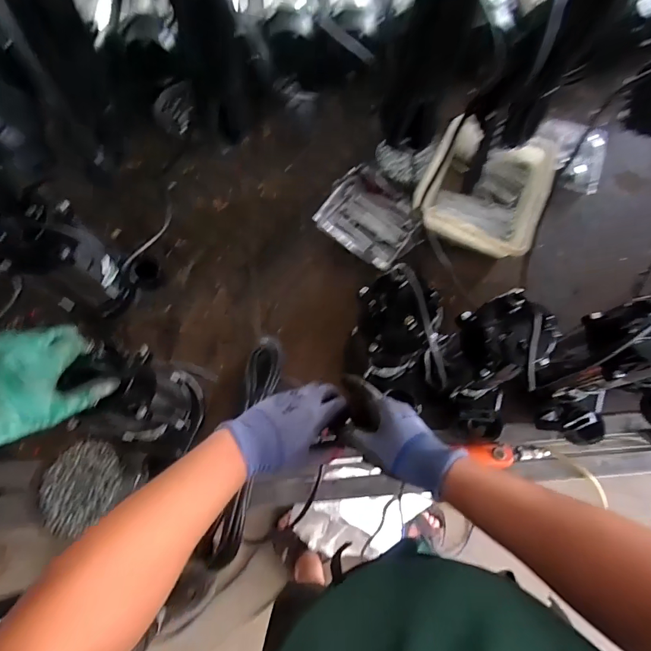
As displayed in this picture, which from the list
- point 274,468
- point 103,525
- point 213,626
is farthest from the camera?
point 213,626

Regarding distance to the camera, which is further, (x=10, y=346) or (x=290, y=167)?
(x=290, y=167)

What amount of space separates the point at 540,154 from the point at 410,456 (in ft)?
2.20

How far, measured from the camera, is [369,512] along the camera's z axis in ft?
3.60

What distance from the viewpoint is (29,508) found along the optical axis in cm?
63.0

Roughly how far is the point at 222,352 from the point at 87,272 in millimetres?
241

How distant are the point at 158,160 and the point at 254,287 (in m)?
0.36

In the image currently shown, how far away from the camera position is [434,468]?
436mm

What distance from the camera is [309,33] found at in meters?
0.85

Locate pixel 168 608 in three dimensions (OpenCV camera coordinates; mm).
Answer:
(-451, 812, 1189)

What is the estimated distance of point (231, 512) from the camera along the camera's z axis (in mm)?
612

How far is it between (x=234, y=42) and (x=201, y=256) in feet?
1.45

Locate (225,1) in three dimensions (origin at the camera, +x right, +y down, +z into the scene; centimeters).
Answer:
(-19.4, -62.7, 80.1)

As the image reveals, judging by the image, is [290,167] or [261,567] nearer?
[290,167]

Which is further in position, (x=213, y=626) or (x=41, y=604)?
(x=213, y=626)

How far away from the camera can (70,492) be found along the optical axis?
2.054 ft

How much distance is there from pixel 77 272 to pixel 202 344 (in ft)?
0.73

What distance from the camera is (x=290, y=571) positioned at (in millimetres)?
1260

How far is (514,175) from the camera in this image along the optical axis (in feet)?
2.78

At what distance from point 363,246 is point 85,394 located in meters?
0.54

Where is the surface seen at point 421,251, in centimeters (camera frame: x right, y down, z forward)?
(18.0, -13.9, 77.9)

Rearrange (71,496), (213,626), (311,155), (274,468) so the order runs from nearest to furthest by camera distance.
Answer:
(274,468)
(71,496)
(311,155)
(213,626)

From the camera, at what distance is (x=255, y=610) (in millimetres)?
1215
